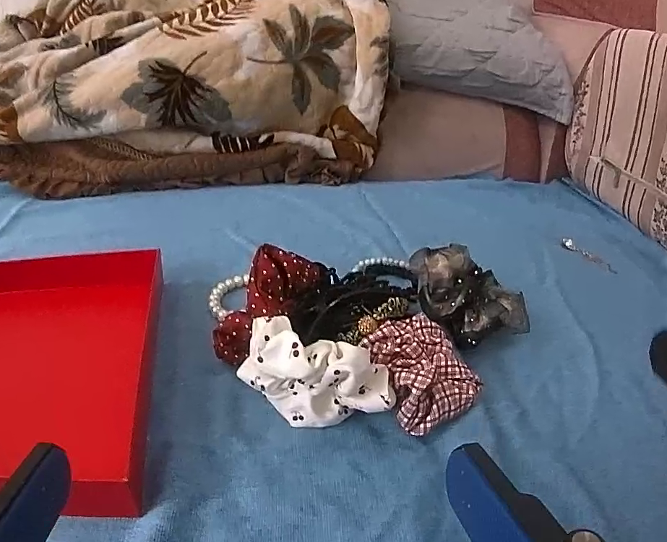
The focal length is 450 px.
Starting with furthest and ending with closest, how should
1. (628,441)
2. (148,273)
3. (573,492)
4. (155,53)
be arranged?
(155,53)
(148,273)
(628,441)
(573,492)

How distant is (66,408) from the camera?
0.237 metres

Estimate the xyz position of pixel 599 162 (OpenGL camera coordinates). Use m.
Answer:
(0.463, 0.195, -0.652)

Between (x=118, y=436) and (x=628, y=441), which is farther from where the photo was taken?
(x=628, y=441)

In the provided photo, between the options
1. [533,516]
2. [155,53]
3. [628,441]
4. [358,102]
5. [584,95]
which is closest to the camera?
[533,516]

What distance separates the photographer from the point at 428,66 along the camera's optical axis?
0.624m

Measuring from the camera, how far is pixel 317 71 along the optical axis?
0.585m

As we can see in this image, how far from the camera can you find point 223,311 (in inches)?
13.48

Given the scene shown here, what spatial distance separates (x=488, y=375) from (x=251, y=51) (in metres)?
0.486

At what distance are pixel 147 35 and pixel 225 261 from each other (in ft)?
1.321

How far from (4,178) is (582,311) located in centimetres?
77.3

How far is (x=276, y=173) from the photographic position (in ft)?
2.076

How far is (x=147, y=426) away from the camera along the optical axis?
9.27 inches

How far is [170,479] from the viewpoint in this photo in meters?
0.208

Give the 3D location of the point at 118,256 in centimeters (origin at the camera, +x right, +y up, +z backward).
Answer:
(-18.4, 1.5, -35.3)

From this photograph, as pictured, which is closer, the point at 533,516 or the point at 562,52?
the point at 533,516

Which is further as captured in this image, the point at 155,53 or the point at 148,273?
the point at 155,53

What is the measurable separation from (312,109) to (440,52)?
0.738 feet

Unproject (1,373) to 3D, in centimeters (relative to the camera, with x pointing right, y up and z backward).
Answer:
(-23.7, -7.0, -24.8)

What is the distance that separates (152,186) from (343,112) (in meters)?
0.297

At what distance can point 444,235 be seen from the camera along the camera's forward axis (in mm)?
512

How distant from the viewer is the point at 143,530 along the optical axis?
0.177 meters

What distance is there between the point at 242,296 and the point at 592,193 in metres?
0.649
